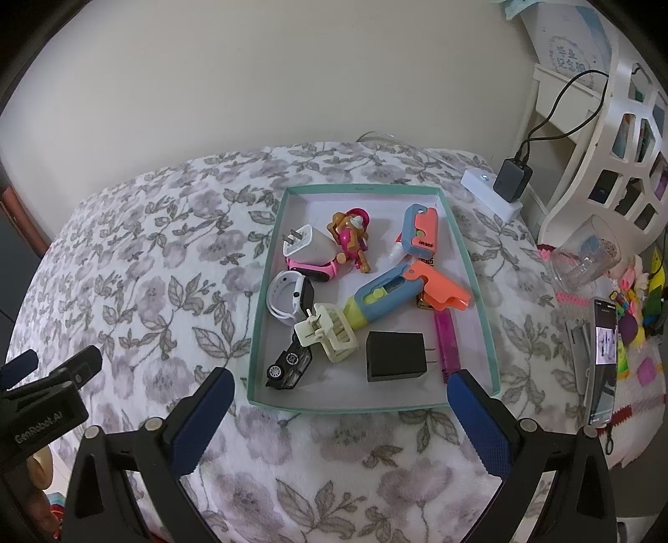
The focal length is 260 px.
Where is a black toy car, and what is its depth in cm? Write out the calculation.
Position in the image: (289, 364)
Opposite edges: (278, 357), (302, 375)
Span in the image = sqrt((302 - 278)**2 + (375 - 357)**2) = 30 px
True span ~ 2.5 cm
Depth = focal length * true span / span in the image = 260 * 2.5 / 30 = 21.7 cm
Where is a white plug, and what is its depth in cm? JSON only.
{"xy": [307, 246], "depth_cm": 25.5}
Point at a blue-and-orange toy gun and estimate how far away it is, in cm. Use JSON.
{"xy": [400, 294], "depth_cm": 24.7}
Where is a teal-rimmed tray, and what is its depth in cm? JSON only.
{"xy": [487, 334], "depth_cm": 22.6}
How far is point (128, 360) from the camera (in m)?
0.243
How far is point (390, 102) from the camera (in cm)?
42.1
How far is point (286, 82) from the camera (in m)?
0.391
